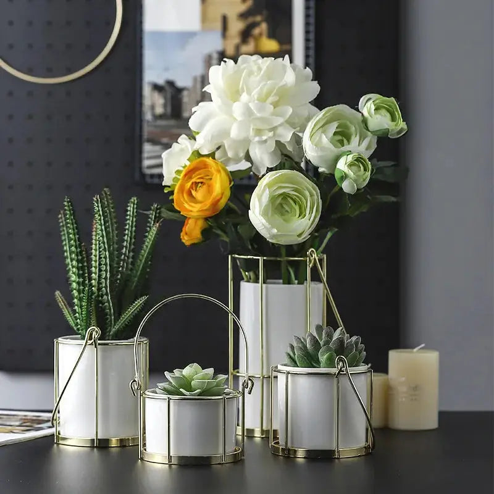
Guess the length of the gold wire frame stand near (263, 375). [cm] Answer in a sentence.
Answer: Based on the photo, the length of the gold wire frame stand near (263, 375) is estimated at 18.9 centimetres.
How far away does the gold wire frame stand near (263, 375) sit from the point where this was shot? [cm] Answer in a sentence.
Answer: The picture puts the gold wire frame stand near (263, 375) at a depth of 118.0 centimetres.
Measure the white pillar candle near (413, 389) for me, longest side. [cm] Answer in a sentence.
Answer: The object referred to as the white pillar candle near (413, 389) is roughly 8.1 centimetres long.
Of the tall white vase with flowers near (281, 191) and the small white succulent pot near (191, 410), name the bigger one. Answer in a sentence.
Answer: By real-world size, the winner out of the tall white vase with flowers near (281, 191) and the small white succulent pot near (191, 410) is the tall white vase with flowers.
